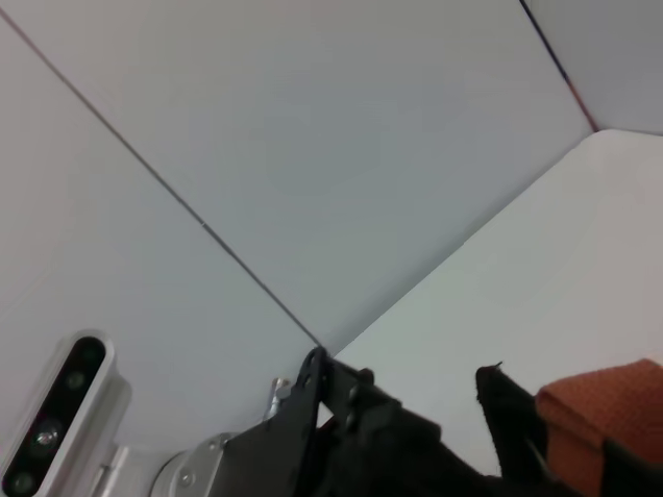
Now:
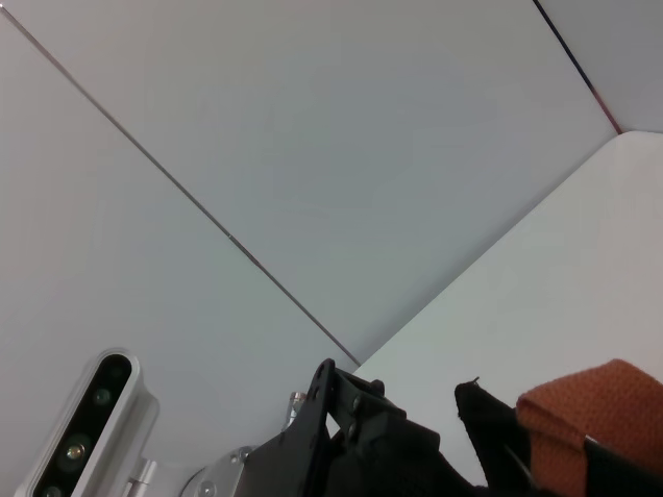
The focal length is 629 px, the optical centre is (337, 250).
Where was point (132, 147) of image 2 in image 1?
[108, 128]
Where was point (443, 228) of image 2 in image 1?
[421, 220]
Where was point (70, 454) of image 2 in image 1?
[41, 440]
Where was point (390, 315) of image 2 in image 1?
[366, 305]
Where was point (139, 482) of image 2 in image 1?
[110, 469]
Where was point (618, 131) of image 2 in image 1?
[595, 129]
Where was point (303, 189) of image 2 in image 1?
[282, 176]
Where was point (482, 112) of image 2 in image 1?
[462, 105]
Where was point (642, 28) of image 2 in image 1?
[624, 26]
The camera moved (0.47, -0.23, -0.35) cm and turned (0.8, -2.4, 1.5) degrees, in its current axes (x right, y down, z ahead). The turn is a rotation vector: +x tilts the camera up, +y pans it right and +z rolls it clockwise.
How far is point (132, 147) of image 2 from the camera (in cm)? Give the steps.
Match in image 1: (108, 128)
Lens distortion: small
Corrected for the turn = (108, 128) rotated by (-0.8, 2.4, -1.5) degrees = (135, 144)
Disparity in x = 135 − 132 = 3 px, too small to triangulate
Estimated depth ≈ 59.9 cm
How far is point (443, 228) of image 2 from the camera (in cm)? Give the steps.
Match in image 1: (421, 220)
Lens distortion: small
Corrected for the turn = (421, 220) rotated by (-0.8, 2.4, -1.5) degrees = (447, 226)
Disparity in x = 447 − 443 = 4 px, too small to triangulate
Estimated depth ≈ 71.1 cm
